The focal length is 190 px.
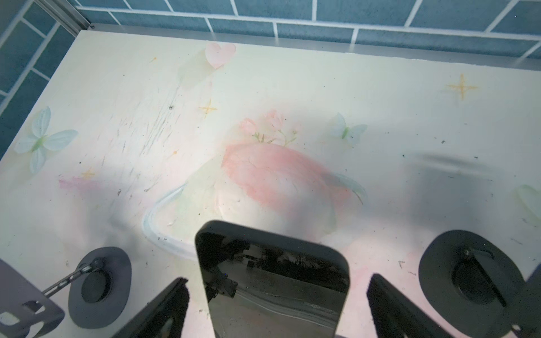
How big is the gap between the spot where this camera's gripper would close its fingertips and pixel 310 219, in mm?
131

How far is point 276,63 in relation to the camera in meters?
0.287

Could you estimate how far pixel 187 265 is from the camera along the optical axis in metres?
0.223

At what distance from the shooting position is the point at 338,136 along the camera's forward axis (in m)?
0.241

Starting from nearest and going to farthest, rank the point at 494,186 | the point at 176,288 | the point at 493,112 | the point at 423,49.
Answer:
the point at 176,288, the point at 494,186, the point at 493,112, the point at 423,49

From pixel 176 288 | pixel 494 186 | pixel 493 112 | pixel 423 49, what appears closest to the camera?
pixel 176 288

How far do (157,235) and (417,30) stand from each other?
1.397ft

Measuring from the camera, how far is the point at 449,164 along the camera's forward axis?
0.213 meters

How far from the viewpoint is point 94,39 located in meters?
0.367

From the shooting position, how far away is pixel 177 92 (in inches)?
11.80

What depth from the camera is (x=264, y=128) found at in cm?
25.9

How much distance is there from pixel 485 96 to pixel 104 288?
1.644 feet

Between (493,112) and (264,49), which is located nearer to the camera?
(493,112)

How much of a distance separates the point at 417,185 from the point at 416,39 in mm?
204

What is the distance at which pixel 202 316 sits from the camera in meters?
0.206

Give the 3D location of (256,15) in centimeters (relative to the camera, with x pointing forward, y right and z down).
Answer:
(30.3, -2.9, -23.9)

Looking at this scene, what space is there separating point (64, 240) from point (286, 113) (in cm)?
34.0

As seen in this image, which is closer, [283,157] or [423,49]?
[283,157]

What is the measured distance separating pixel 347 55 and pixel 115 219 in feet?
1.258

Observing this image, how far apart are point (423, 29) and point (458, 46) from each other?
5.5 centimetres

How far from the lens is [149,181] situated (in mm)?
262

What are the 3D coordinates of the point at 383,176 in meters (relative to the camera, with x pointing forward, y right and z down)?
(0.219, 0.124, 0.000)

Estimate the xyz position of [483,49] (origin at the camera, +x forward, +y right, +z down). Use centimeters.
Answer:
(25.7, 28.1, -16.0)

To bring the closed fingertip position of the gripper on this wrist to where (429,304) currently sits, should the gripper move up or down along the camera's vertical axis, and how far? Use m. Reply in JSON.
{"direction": "down", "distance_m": 0.063}

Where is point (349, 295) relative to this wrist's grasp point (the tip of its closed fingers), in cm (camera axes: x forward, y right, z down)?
(9.7, 7.6, 6.1)

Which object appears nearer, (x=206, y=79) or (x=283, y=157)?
(x=283, y=157)

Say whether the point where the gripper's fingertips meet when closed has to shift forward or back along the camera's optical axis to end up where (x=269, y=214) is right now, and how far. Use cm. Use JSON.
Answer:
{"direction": "forward", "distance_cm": 13.2}
